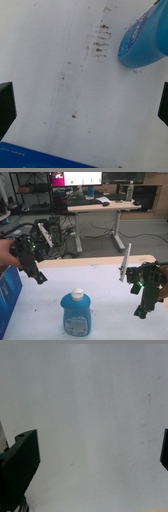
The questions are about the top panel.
Input: does the camera sit more than 0.06 m from the blue bottle near [166, 31]
(Y/N)
Output: Y
Input: Tell me the distance between the camera and pixel [16, 90]. Round it. Tell me briefly.
Output: Measured from the camera, pixel [16, 90] is 0.29 m away.
Input: Please report the distance between the lens and pixel [84, 52]. Round it. Use a full sentence.
Output: From the viewpoint of this photo, pixel [84, 52] is 0.29 m away.
Input: What distance is pixel [102, 107] from the camera at? Round it. Tell me briefly.
Output: The camera depth at pixel [102, 107] is 0.29 m.
Input: what depth is pixel [73, 136] at
Round it. Tell me briefly.
Output: Pixel [73, 136] is at a depth of 0.29 m.
Input: Estimate how far from the lens pixel [33, 66] is. Round it. Tell me briefly.
Output: The distance between the lens and pixel [33, 66] is 0.29 m.
Input: Give me the range from the camera to pixel [138, 96]. Round it. Tell me briefly.
Output: The distance from the camera to pixel [138, 96] is 0.30 m.
